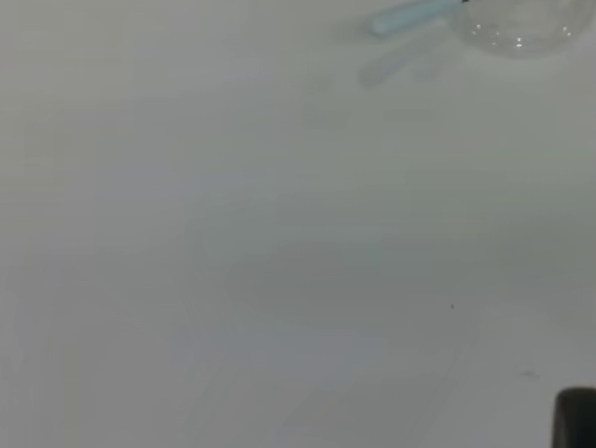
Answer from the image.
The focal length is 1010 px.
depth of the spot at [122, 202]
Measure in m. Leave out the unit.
0.532
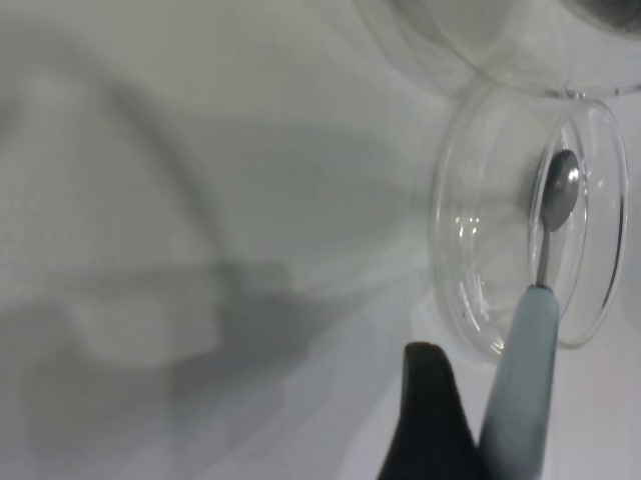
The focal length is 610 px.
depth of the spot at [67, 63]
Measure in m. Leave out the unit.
0.102
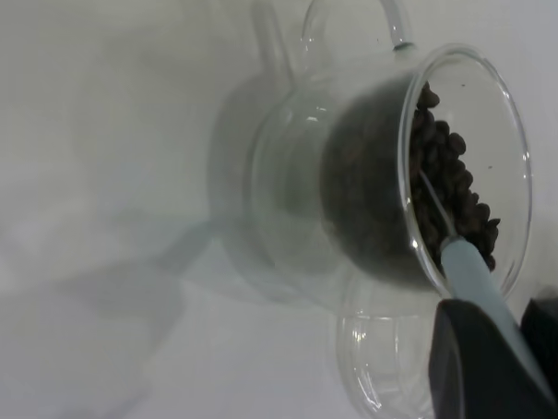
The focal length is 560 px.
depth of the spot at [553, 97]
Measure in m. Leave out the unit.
0.459
